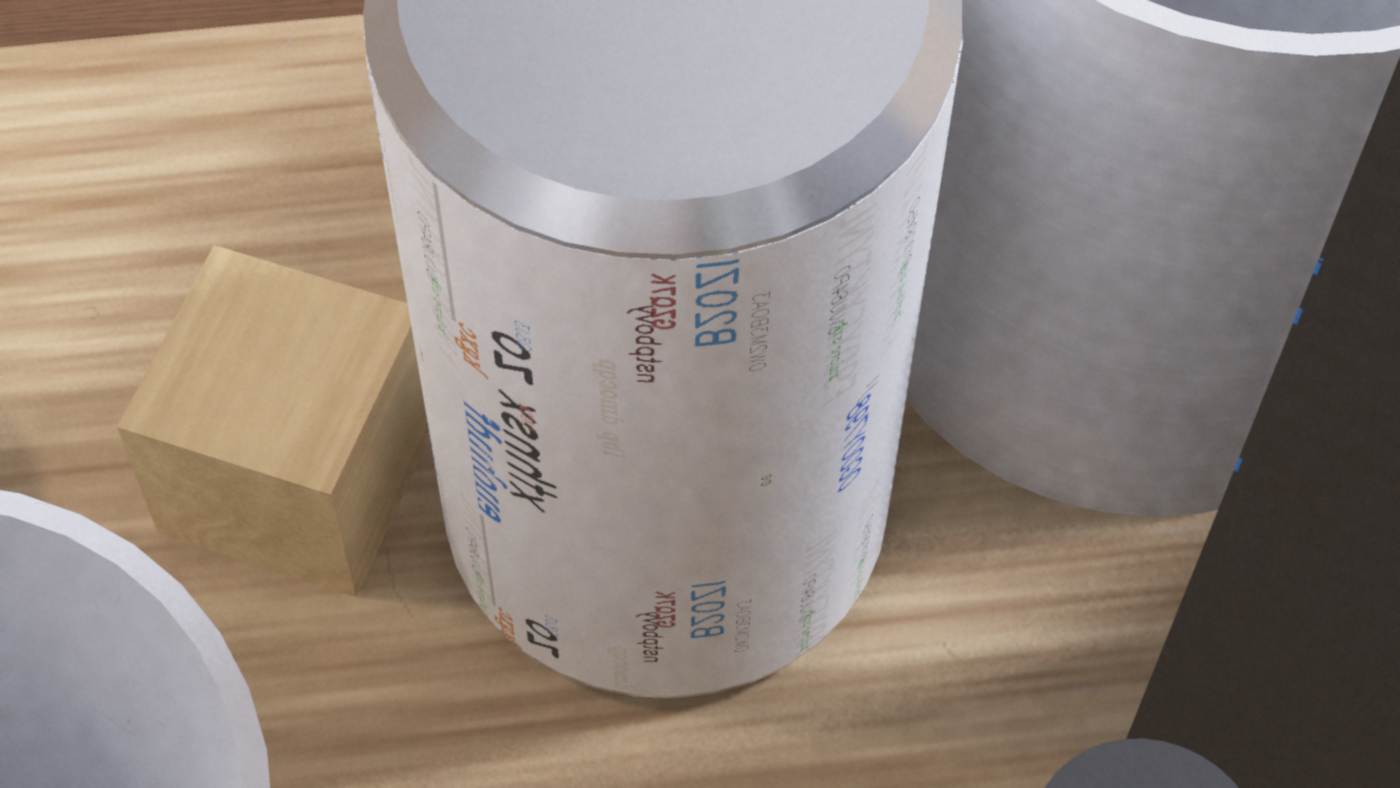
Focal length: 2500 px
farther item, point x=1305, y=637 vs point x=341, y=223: point x=341, y=223
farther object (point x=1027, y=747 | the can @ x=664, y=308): point x=1027, y=747
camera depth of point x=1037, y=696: 36 cm
